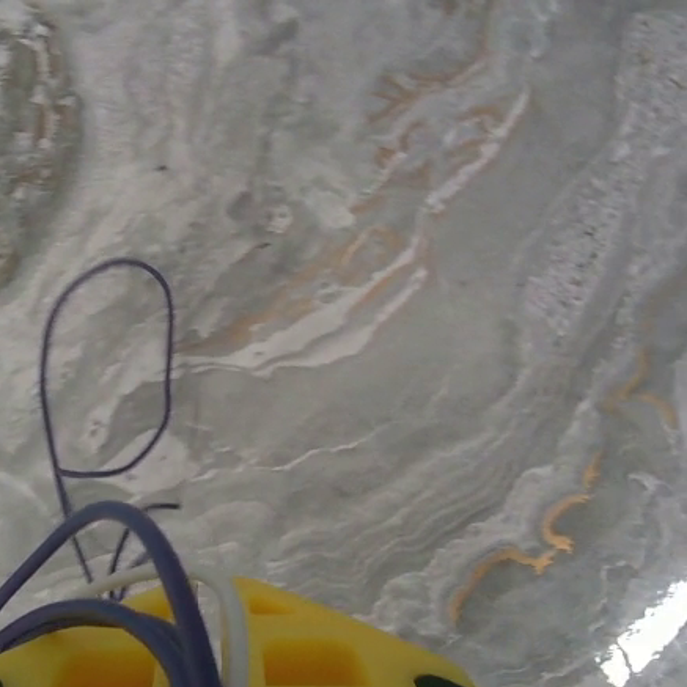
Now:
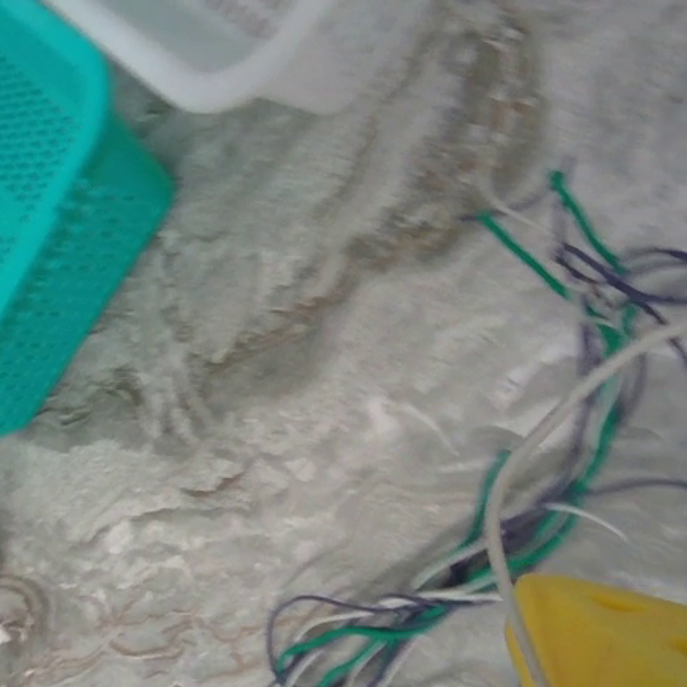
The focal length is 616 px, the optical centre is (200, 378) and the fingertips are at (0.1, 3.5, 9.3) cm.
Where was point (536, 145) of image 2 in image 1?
[81, 148]
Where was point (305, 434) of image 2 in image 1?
out of view
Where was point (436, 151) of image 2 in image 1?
out of view
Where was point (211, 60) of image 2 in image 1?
out of view
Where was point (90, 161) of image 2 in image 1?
out of view
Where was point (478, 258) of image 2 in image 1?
[44, 283]
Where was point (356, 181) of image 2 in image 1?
out of view
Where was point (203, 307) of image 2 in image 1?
out of view
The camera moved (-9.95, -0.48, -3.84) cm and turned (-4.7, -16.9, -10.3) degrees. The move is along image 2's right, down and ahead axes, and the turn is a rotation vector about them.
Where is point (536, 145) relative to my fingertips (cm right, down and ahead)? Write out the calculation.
In image 1: (81, 148)
Lens distortion: small
Corrected for the turn = (81, 148) rotated by (4.7, 16.9, 10.3) degrees = (312, 88)
Disparity in x = 312 − 536 = -224 px
Pixels from centre = 312 − 200 = 112 px
Depth = (focal length × move right − pixels from centre × move ahead) ÷ disparity = (616 × (-9.95) − 112 × (-3.84)) ÷ (-224) = (-6129.2 − (-430.08)) ÷ (-224) = -5699.12 ÷ (-224) = 25.4 cm
Right of the camera ≈ 14.1 cm
Down from the camera ≈ -9.7 cm
Offset = (right, down, depth) − fingertips = (14.1, -9.7, 25.4) − (0.1, 3.5, 9.3) = (14.0, -13.2, 16.1) cm
Between the fingers? no
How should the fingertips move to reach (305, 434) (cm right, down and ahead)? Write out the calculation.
In image 1: out of view, so can't triangulate
Estimated depth ≈ 29.6 cm
Right of the camera = (x − centre x) × depth ÷ focal length = (305 − 200) × 29.6 ÷ 616 = 5.0 cm
Down from the camera = (y − centre y) × depth ÷ focal length = (434 − 378) × 29.6 ÷ 616 = 2.7 cm
Offset = (right, down, depth) − fingertips = (5.0, 2.7, 29.6) − (0.1, 3.5, 9.3) = (4.9, -0.8, 20.3) cm
Between the fingers? no
